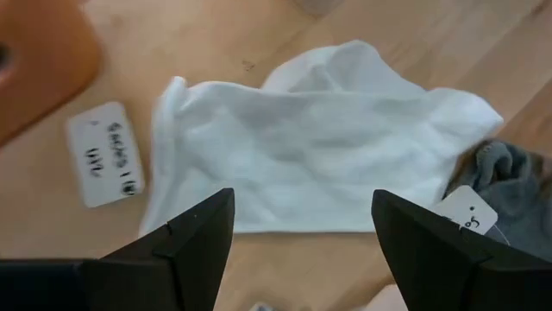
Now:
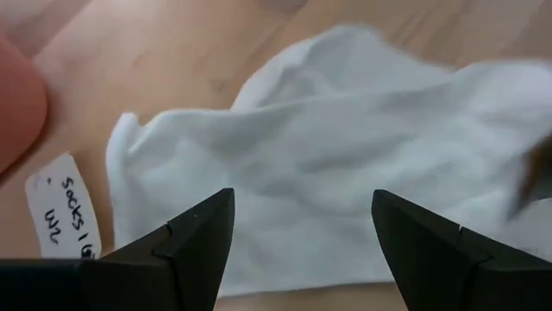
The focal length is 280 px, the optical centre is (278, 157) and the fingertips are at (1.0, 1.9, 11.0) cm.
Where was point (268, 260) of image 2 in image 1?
[276, 208]
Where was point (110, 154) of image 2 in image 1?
[161, 108]
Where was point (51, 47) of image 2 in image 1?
[99, 2]
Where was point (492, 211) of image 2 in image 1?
[433, 192]
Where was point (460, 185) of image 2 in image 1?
[416, 171]
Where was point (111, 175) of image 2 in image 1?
[160, 126]
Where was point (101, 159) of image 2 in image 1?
[146, 111]
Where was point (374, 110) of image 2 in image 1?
[369, 109]
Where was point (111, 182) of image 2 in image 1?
[156, 131]
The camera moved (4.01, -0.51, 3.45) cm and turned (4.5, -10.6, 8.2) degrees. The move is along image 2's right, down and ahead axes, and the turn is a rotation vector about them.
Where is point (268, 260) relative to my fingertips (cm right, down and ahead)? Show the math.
Match in image 1: (276, 208)
Lens distortion: small
Corrected for the turn = (276, 208) rotated by (-4.5, 10.6, -8.2) degrees = (338, 228)
Shift in x = 338 - 268 = 70 px
Pixels from centre = 338 - 278 = 60 px
Depth = (focal length * move right - pixels from centre * move ahead) / shift = (280 * 4.01 - 60 * 3.45) / 70 = (1122.8 - 207) / 70 = 915.8 / 70 = 13.1 cm
Right of the camera = (x - centre x) * depth / focal length = (268 - 278) * 13.1 / 280 = -0.5 cm
Down from the camera = (y - centre y) * depth / focal length = (260 - 157) * 13.1 / 280 = 4.8 cm
From the fingertips = (right, down, depth) - fingertips = (-0.5, 4.8, 13.1) - (1.0, 1.9, 11.0) = (-1.5, 2.9, 2.1) cm
Between the fingers? no
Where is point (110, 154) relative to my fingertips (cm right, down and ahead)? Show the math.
Match in image 1: (161, 108)
Lens distortion: small
Corrected for the turn = (161, 108) rotated by (-4.5, 10.6, -8.2) degrees = (215, 145)
Shift in x = 215 - 110 = 105 px
Pixels from centre = 215 - 278 = -63 px
Depth = (focal length * move right - pixels from centre * move ahead) / shift = (280 * 4.01 - (-63) * 3.45) / 105 = (1122.8 - (-217.35)) / 105 = 1340.15 / 105 = 12.8 cm
Right of the camera = (x - centre x) * depth / focal length = (110 - 278) * 12.8 / 280 = -7.7 cm
Down from the camera = (y - centre y) * depth / focal length = (154 - 157) * 12.8 / 280 = -0.1 cm
From the fingertips = (right, down, depth) - fingertips = (-7.7, -0.1, 12.8) - (1.0, 1.9, 11.0) = (-8.7, -2.0, 1.8) cm
Between the fingers? no
